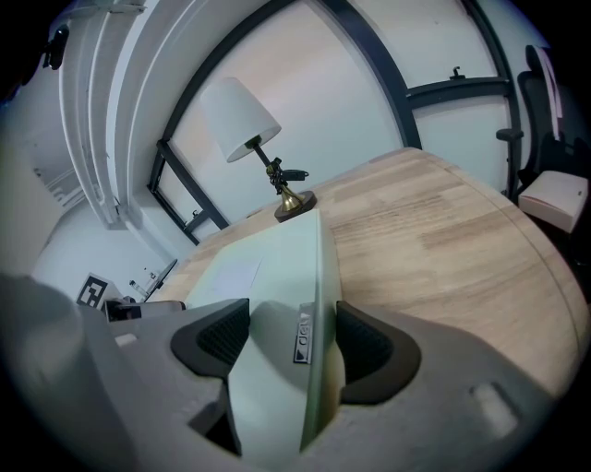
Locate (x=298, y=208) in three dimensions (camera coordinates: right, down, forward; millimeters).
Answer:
(10, -64, 340)

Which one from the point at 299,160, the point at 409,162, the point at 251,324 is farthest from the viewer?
the point at 299,160

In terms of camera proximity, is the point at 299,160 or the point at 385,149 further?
the point at 299,160

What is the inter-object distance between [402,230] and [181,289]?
0.673 m

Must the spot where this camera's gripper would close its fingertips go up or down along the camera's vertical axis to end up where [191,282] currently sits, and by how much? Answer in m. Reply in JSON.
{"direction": "down", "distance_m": 0.120}

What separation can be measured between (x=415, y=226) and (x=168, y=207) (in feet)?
7.937

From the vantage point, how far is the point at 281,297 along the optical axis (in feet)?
0.326

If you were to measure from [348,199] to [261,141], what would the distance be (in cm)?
25.1

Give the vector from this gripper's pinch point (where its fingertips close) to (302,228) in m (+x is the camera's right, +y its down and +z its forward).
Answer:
(0.015, -0.060, 0.036)

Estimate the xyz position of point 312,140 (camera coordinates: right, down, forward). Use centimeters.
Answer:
(9.8, -52.1, 68.4)

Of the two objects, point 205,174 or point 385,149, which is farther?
point 205,174

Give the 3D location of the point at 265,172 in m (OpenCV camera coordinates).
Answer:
(-0.199, -0.422, 0.896)

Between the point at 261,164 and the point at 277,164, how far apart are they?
0.637 metres

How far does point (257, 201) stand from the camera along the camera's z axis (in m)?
1.073

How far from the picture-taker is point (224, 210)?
4.139 feet

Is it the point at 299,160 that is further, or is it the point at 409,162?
the point at 299,160

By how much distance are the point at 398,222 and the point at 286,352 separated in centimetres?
19.2

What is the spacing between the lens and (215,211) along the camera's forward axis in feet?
4.244

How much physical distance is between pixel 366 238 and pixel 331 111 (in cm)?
74.5

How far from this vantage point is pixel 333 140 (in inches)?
25.73

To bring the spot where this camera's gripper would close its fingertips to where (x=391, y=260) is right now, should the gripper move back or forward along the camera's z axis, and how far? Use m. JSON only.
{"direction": "forward", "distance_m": 0.024}

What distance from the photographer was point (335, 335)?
0.266 feet

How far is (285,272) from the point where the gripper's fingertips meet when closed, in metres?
0.023

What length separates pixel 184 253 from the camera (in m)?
1.731

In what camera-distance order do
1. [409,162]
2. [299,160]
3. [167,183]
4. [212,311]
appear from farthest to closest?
1. [167,183]
2. [299,160]
3. [409,162]
4. [212,311]

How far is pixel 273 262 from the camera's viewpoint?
0.411ft

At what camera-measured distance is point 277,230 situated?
0.519 ft
